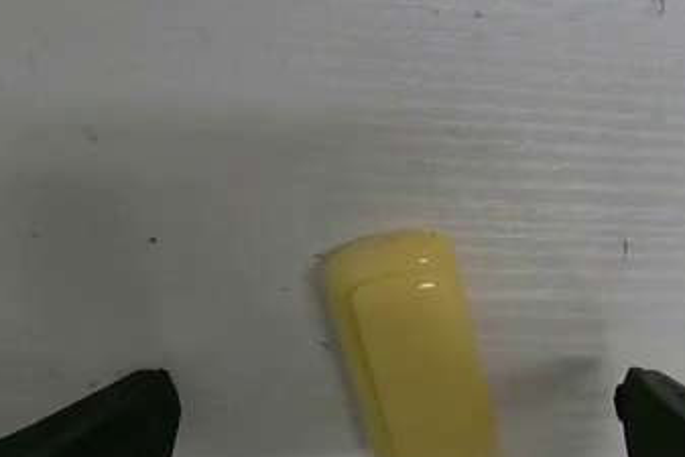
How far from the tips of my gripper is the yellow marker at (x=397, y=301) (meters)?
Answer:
approx. 0.022 m
